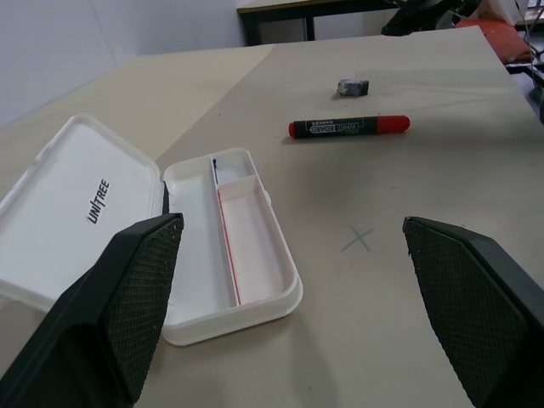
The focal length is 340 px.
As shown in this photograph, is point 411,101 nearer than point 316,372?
No

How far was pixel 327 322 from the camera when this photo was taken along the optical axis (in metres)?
0.18

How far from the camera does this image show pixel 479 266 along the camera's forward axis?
0.225 feet

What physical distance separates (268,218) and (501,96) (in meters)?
0.34

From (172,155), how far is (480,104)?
36.2 centimetres

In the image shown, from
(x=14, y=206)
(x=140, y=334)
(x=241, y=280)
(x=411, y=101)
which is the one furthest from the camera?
(x=411, y=101)

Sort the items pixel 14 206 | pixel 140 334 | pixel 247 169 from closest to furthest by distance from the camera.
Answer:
pixel 140 334, pixel 14 206, pixel 247 169

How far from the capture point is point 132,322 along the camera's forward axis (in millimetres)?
67

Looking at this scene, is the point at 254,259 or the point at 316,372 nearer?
the point at 316,372

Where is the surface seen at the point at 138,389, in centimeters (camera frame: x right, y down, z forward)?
(-2.8, 3.9, 7.0)

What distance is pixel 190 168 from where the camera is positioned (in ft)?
1.07

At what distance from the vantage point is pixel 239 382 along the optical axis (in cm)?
16.4

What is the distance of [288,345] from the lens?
6.94 inches

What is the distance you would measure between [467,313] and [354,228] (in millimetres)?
174

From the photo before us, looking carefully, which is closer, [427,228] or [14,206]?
[427,228]

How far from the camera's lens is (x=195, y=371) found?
0.17m

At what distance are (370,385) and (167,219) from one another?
0.408 ft

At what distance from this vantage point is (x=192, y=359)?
0.18 m

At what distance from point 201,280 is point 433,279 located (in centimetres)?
16.1

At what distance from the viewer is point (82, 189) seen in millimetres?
207

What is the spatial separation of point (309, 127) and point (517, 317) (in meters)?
0.32

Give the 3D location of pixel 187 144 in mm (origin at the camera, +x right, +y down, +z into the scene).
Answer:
(-102, -73, 405)

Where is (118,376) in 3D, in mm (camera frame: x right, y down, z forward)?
(-29, 33, 63)
